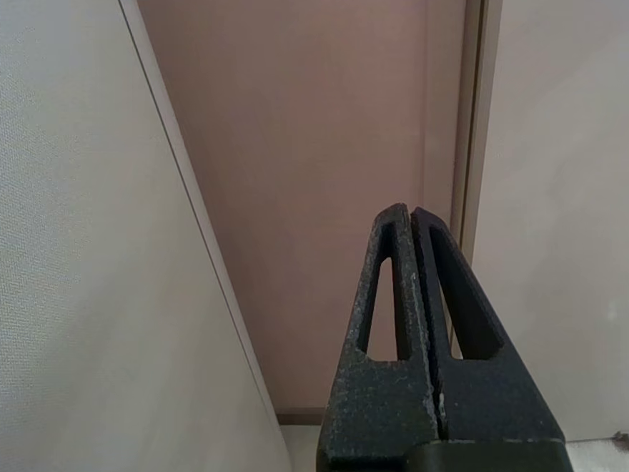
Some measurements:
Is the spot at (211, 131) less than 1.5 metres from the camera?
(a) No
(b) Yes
b
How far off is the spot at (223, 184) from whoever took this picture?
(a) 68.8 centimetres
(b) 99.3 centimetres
a
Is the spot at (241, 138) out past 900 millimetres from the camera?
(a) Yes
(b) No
b
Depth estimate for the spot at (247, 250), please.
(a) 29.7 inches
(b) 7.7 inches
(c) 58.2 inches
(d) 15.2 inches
a
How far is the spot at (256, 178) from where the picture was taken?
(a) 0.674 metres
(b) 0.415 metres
a
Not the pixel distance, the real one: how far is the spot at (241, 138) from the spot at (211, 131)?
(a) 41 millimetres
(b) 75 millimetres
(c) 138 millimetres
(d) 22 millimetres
a
